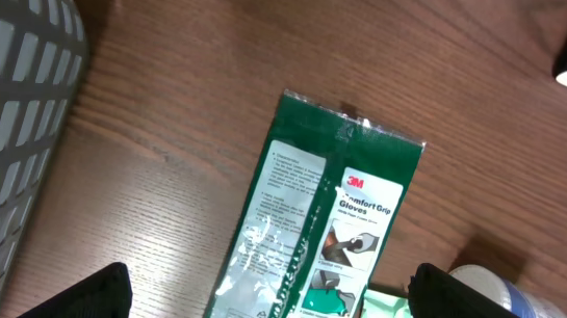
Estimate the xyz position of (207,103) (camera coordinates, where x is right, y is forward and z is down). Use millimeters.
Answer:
(-65, 286, -47)

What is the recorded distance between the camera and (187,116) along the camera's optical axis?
0.28m

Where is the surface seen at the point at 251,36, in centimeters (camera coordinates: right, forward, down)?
(-2.7, 28.5, -10.3)

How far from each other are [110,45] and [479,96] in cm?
33.3

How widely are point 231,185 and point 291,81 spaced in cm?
10.6

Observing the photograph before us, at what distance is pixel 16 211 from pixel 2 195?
3.5cm

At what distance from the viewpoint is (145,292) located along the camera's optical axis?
29.9 cm

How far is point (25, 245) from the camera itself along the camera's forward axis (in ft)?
0.91

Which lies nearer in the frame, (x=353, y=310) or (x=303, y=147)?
(x=303, y=147)

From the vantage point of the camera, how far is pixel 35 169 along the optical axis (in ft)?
0.70

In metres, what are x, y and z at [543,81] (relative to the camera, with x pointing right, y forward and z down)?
(0.253, 0.337, -0.076)

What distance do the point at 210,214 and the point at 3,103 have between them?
18.1cm

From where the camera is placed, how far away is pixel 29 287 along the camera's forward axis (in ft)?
0.93

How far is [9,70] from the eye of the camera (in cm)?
14.3

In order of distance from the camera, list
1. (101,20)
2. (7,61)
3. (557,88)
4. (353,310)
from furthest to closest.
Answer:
(557,88) → (353,310) → (101,20) → (7,61)

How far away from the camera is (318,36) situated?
294 mm

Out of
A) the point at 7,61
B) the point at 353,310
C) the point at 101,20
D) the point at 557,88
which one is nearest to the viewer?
the point at 7,61

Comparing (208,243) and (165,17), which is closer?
(165,17)

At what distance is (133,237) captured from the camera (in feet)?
0.95

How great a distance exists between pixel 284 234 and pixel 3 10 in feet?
0.78

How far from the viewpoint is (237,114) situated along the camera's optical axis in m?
0.29

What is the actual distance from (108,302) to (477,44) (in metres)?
0.36

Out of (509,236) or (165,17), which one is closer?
(165,17)
